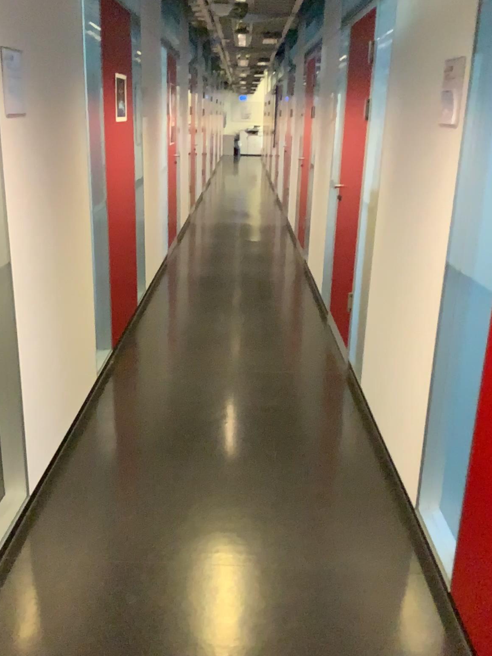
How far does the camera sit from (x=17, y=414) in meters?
2.54

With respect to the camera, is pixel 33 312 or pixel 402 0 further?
pixel 402 0

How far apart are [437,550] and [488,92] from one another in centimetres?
156

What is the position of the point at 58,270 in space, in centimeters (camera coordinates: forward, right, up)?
(291, -81, 25)

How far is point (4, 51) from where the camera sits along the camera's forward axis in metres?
2.23

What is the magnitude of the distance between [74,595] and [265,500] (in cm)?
89

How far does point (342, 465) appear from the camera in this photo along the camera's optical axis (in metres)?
3.08

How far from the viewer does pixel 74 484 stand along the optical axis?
2.82 meters

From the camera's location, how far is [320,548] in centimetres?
246

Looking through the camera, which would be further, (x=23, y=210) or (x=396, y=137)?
(x=396, y=137)

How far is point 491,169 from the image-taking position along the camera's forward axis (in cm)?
218

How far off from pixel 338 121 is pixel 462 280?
9.27 ft

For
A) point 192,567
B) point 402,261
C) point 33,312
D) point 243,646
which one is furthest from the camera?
point 402,261

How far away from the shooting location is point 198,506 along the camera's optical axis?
2.70m

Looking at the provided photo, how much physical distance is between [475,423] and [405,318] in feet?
3.21

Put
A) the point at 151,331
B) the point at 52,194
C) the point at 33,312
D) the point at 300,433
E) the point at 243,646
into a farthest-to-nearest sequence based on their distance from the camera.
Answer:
the point at 151,331 → the point at 300,433 → the point at 52,194 → the point at 33,312 → the point at 243,646

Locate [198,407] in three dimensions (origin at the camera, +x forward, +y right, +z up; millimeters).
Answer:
(3608, -254, -430)

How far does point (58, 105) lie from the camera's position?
9.12 ft

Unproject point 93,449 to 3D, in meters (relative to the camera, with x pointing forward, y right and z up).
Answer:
(3.12, -0.71, -0.57)

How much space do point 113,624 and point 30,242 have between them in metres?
1.39

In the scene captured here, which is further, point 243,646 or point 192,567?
point 192,567

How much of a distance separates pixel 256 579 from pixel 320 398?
151cm

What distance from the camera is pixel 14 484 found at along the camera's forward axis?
262 centimetres
